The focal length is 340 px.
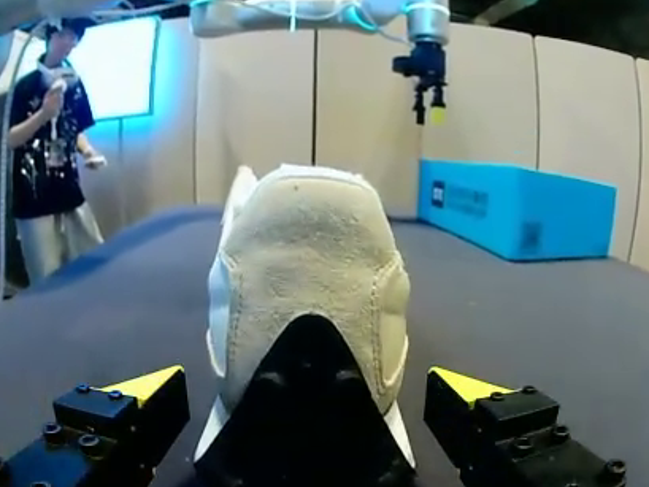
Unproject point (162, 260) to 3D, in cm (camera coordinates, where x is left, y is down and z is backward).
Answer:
(21.1, 2.2, -39.9)

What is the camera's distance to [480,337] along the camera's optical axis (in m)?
0.242

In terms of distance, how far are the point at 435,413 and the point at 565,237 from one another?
51.8cm

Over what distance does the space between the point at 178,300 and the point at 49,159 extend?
130.6 centimetres

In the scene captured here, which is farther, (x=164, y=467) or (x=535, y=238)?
(x=535, y=238)

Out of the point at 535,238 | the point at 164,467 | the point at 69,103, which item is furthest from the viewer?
the point at 69,103

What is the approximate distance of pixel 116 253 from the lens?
1.385 ft

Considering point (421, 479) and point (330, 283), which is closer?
point (330, 283)

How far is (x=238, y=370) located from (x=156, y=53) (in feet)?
7.006

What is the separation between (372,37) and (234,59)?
2.633ft

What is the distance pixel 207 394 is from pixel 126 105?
2025mm

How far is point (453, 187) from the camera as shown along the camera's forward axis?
61.3 centimetres

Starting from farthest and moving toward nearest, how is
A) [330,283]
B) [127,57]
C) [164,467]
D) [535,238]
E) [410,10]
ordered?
[127,57] → [410,10] → [535,238] → [164,467] → [330,283]

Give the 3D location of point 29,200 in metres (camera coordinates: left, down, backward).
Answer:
(1.200, -0.188, -0.960)

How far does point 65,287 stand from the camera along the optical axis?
0.289m

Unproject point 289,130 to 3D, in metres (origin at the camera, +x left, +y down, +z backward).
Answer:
(0.181, -0.602, -1.704)

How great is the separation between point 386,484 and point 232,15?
2.735ft

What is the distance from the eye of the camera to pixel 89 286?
0.299 m

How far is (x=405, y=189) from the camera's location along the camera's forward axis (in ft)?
6.342

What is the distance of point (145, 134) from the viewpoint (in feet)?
5.742

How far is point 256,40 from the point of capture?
5.284ft

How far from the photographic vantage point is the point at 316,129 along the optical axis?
1.680 metres

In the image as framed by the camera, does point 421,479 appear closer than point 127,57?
Yes
